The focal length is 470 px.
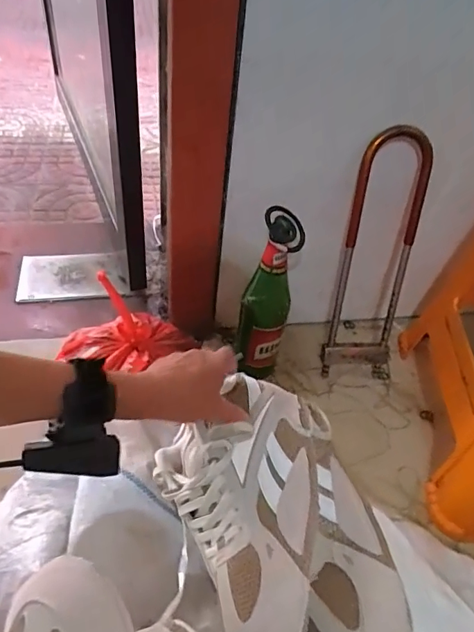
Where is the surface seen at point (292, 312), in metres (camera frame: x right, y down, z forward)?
(0.098, -0.005, 0.836)

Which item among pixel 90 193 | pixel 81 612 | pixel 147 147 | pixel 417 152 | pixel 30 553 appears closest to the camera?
pixel 81 612

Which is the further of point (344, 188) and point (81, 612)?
point (344, 188)

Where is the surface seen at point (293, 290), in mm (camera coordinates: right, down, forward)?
(96, -43, 808)

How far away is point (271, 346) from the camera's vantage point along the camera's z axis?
27.93 inches

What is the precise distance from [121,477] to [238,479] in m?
0.130

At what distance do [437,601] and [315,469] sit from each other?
0.203m

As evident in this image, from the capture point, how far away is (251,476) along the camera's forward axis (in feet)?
1.376

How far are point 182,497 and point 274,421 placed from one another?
0.363ft

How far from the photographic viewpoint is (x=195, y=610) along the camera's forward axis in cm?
45.2

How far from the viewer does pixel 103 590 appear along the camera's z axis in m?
0.345

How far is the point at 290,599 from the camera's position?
35.0cm

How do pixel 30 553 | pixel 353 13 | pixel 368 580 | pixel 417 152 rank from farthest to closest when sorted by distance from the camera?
pixel 417 152 > pixel 353 13 > pixel 30 553 > pixel 368 580

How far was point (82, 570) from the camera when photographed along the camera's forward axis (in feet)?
1.130

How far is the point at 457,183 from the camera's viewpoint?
88.6cm

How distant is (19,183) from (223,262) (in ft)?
2.032

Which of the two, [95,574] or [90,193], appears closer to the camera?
[95,574]

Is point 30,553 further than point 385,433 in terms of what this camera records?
No

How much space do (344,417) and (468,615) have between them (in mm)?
304

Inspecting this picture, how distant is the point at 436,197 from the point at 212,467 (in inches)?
27.93

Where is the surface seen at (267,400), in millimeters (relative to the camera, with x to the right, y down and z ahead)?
(30, 82, 461)

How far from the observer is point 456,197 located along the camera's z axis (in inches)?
35.53

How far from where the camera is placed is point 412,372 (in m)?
0.815
